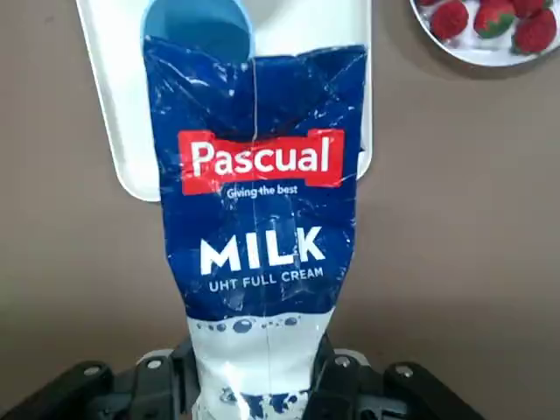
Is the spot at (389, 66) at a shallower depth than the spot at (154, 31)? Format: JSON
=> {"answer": false}
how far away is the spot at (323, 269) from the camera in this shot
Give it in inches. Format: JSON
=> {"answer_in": 4.2}
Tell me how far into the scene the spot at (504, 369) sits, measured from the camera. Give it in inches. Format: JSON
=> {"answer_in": 17.3}
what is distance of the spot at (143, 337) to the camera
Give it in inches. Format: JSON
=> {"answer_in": 16.9}
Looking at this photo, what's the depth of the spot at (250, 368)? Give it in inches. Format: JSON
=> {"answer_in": 4.4}
